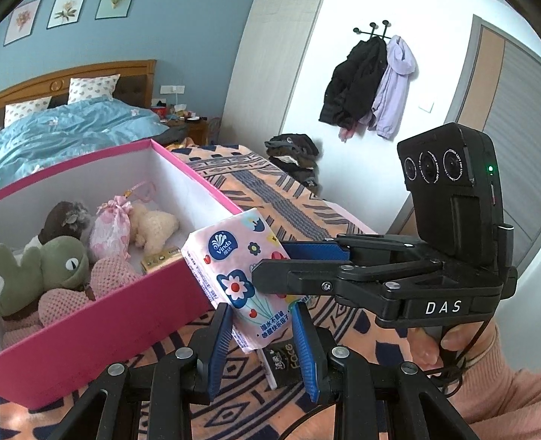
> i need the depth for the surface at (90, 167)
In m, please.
The camera is 0.244 metres from the surface at (90, 167).
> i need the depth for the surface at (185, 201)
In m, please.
The camera is 0.282 metres from the surface at (185, 201).
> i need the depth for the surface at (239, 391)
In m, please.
The camera is 0.171 metres from the surface at (239, 391).
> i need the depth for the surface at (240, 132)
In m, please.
The camera is 2.146 metres from the surface at (240, 132).
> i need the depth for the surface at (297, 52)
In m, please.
The camera is 1.495 metres from the surface at (297, 52).
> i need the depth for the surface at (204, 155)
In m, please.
The camera is 0.564 metres from the surface at (204, 155).
